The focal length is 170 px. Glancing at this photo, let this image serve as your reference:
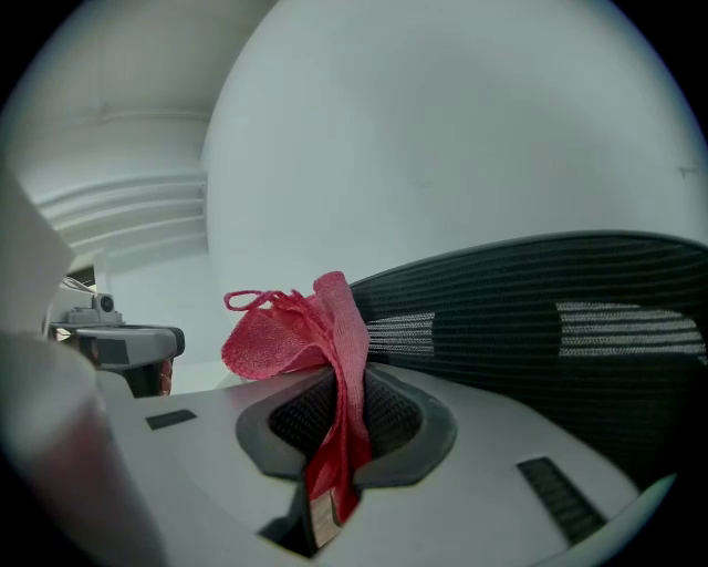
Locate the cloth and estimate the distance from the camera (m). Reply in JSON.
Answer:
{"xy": [293, 333], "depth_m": 0.106}

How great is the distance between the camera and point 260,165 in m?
0.384

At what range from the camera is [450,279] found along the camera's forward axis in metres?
0.085

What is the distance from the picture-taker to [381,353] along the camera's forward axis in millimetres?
112

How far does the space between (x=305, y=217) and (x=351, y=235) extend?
0.398 feet

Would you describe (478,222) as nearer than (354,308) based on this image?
No

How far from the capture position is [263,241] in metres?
0.449

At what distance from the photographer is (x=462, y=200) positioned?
151mm

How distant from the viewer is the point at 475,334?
2.94 inches

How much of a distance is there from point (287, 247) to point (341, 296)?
0.323 metres

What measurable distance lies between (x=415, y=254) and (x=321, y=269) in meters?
0.182

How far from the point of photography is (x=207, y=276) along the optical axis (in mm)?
1152

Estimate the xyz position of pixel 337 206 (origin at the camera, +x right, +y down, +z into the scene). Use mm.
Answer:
(-26, -121, 258)

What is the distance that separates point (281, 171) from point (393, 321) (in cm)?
41.1

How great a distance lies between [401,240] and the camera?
0.207m

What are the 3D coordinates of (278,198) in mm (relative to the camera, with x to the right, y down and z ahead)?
(-183, -199, 360)

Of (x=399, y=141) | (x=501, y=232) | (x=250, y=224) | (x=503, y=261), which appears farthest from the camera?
(x=250, y=224)

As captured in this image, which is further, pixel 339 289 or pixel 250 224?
pixel 250 224
